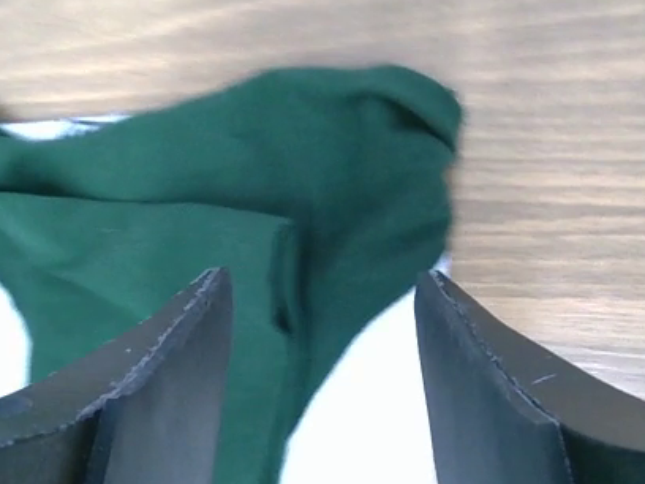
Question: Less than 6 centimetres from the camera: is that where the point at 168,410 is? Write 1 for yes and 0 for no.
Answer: 0

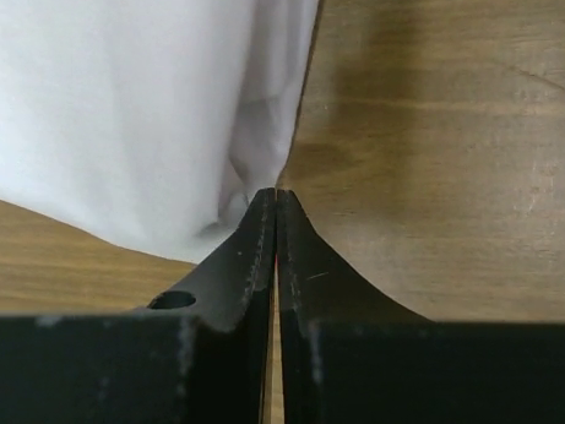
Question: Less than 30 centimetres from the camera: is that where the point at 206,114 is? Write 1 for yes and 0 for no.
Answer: 1

